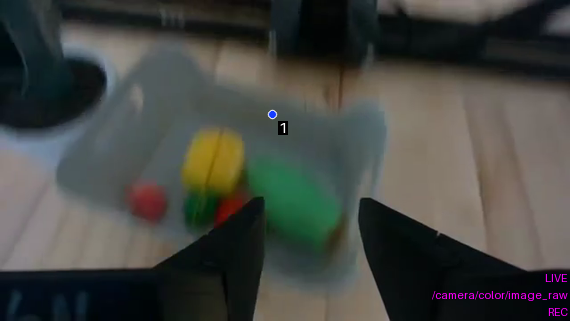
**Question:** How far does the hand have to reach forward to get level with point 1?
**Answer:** 16.3 centimeters

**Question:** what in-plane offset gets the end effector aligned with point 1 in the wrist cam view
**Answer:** 2.4 centimeters to the left, 0.8 centimeters up

